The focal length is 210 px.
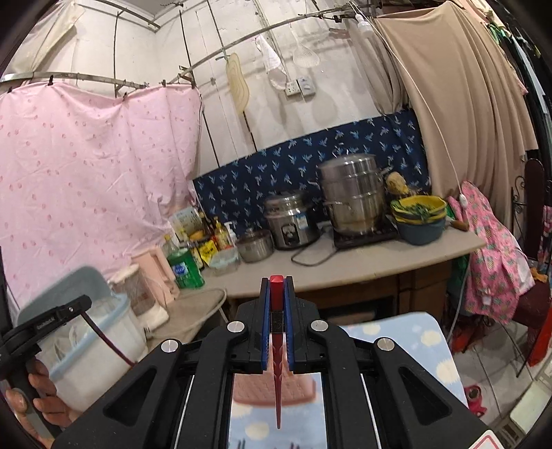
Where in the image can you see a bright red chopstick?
(277,386)

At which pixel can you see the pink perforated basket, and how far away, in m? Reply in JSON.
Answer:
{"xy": [300, 388], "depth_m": 0.321}

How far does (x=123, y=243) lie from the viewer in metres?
0.784

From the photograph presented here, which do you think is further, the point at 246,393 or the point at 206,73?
the point at 206,73

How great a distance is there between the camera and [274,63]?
844mm

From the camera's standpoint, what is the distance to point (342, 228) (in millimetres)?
897

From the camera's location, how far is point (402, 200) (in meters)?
0.806

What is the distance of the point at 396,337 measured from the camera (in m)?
0.412

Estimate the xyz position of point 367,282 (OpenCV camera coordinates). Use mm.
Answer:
(357, 197, 777)

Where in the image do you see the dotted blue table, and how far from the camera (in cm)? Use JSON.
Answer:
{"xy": [414, 331], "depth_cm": 40.1}

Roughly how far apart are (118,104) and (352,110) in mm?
1364

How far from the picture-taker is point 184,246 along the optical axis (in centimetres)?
109.9

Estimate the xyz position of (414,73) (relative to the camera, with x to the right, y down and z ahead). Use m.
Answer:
(0.710, -0.822, 0.695)

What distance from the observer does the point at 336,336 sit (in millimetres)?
66

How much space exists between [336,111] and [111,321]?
4.683 feet

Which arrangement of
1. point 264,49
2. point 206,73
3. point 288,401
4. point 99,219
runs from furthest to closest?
point 206,73 > point 264,49 > point 99,219 > point 288,401

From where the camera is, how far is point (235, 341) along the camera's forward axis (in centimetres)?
6.8

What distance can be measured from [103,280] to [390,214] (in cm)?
116.4

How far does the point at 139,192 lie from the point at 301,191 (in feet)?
2.723

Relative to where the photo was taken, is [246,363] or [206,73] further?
[206,73]
